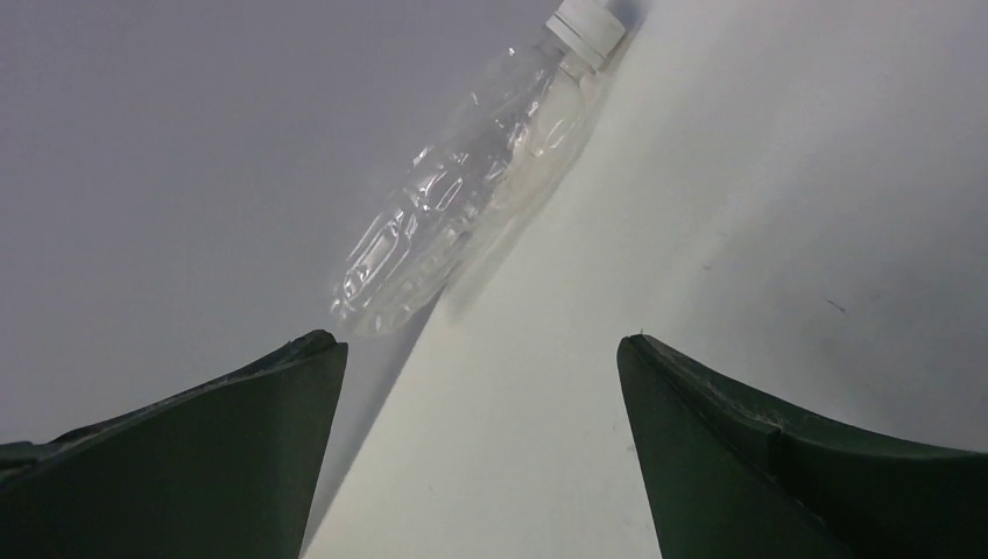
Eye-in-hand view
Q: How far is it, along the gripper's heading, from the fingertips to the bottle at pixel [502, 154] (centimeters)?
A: 15.3 centimeters
